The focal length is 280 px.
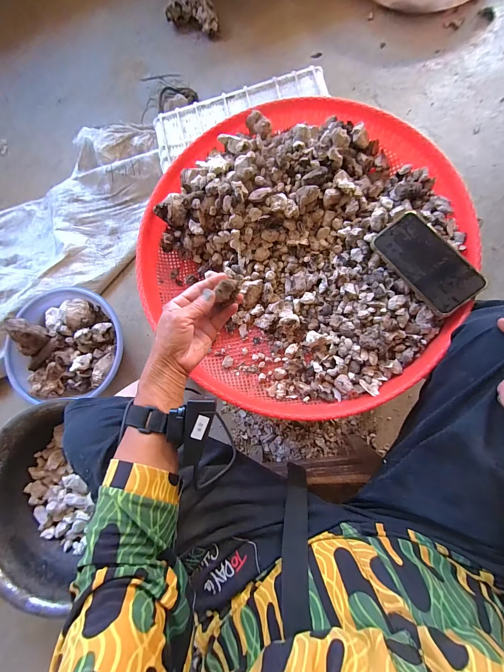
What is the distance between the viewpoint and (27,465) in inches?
29.03

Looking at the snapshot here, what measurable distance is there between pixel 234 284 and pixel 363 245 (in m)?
0.223

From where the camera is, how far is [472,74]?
798 millimetres

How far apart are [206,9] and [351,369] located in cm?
115.6

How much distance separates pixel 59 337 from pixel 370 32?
1.262 m

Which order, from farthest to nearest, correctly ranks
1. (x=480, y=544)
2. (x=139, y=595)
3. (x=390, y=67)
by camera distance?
(x=390, y=67)
(x=480, y=544)
(x=139, y=595)

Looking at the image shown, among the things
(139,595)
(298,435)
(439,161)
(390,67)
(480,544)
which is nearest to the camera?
(139,595)

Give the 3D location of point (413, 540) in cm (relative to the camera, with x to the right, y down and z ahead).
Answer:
(18.1, 23.1, 32.0)

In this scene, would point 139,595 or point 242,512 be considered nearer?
point 139,595

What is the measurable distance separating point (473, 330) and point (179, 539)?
44.1cm

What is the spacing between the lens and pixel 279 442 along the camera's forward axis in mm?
713

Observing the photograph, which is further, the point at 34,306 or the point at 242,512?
the point at 34,306

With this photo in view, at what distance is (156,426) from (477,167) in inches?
39.68

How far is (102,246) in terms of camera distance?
831 mm

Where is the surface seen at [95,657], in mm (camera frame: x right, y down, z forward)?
(-101, 208, 184)

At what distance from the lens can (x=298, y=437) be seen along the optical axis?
71.3cm

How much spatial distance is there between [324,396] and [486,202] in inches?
29.09

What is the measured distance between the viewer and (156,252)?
0.481 metres

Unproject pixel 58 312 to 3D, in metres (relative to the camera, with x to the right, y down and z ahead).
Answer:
(-0.512, -0.062, 0.750)

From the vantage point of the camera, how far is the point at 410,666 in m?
0.197

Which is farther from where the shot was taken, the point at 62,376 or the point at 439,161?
the point at 62,376

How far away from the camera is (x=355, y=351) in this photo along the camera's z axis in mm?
418

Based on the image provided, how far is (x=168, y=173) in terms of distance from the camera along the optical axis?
1.544 feet
